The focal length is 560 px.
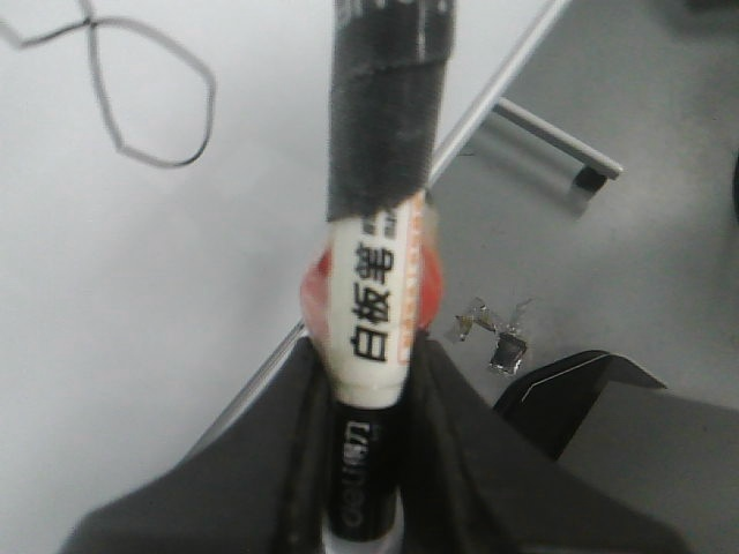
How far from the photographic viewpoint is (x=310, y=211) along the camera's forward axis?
0.337 m

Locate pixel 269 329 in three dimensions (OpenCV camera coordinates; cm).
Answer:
(-6.2, 4.8, 34.6)

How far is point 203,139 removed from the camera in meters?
0.278

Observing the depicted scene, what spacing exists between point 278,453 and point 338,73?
0.187 ft

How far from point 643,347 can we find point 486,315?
0.297 meters

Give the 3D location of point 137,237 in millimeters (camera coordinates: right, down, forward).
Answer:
(-111, -7, 272)

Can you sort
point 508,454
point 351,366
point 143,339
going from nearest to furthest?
point 508,454
point 351,366
point 143,339

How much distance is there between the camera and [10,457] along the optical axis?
265 mm

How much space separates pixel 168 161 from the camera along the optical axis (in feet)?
0.885

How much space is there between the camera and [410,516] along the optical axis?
0.101 metres

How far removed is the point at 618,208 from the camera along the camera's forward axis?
1177 mm

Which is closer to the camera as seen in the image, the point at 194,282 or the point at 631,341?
the point at 194,282

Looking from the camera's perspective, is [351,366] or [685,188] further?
[685,188]

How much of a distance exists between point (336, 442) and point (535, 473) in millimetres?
43

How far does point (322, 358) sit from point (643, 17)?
4.962 feet

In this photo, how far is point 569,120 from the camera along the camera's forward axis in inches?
49.31

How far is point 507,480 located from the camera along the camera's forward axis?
0.237 feet

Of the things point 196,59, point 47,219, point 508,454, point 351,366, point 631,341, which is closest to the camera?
point 508,454

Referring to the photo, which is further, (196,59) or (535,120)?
(535,120)

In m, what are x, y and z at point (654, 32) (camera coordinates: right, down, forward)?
(0.661, -0.510, 1.332)

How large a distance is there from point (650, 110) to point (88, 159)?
128.7 cm

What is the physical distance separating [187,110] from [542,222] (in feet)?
3.268

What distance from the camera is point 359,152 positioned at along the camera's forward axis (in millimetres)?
88
